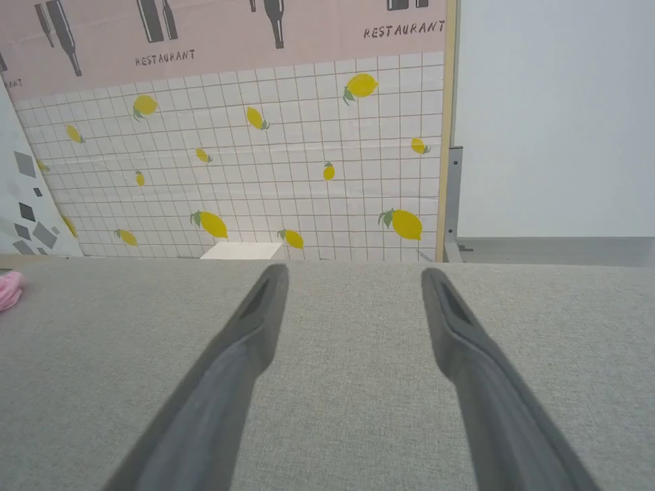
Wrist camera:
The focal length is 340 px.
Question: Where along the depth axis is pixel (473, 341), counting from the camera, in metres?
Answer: 0.076m.

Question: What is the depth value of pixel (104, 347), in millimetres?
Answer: 333mm.

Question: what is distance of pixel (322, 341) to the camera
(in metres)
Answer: 0.303m.

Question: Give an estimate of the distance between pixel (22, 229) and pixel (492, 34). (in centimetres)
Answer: 168.5cm.

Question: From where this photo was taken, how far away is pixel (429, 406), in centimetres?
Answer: 23.1cm.

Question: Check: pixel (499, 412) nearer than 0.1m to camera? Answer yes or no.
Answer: Yes.

